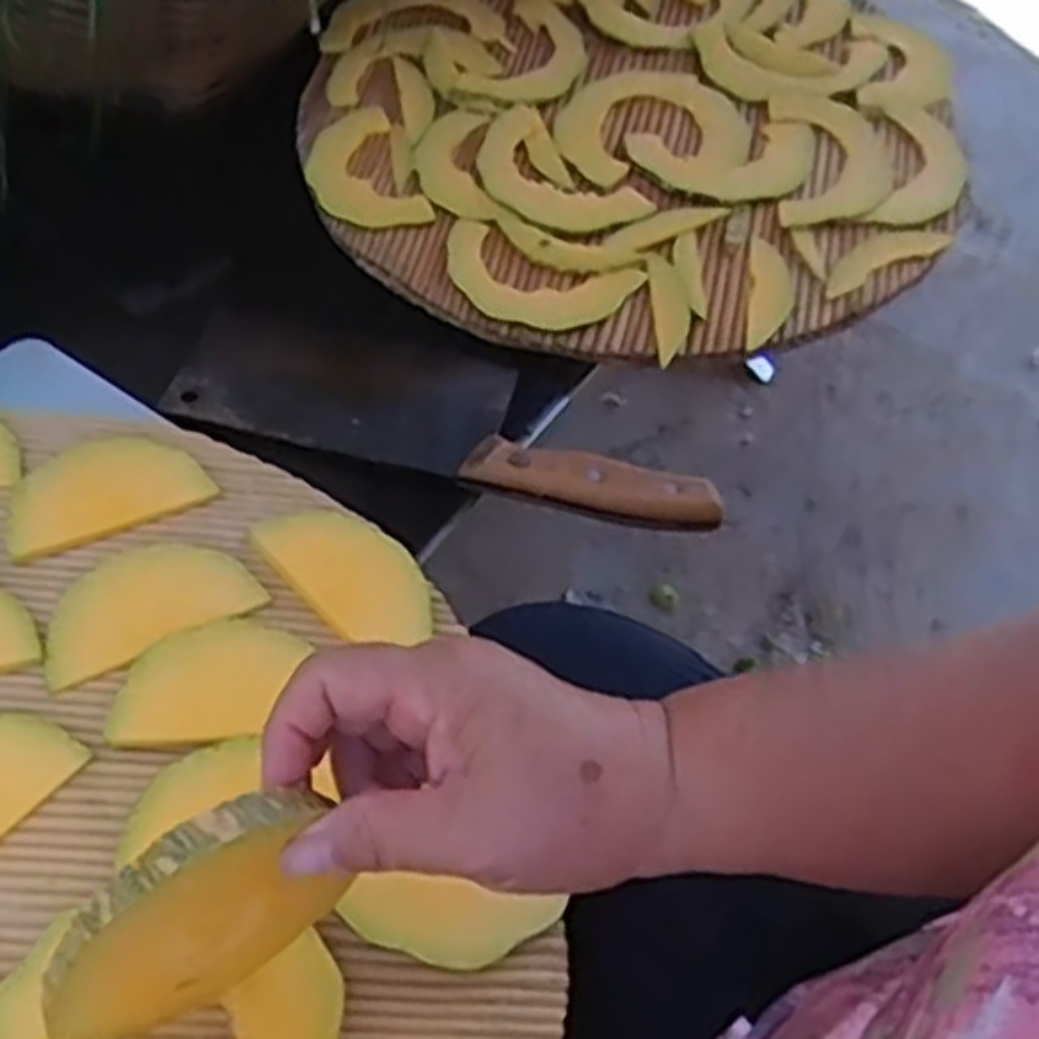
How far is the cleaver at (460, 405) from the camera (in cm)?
63.9
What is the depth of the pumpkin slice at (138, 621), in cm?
49.6
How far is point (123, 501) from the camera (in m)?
0.520
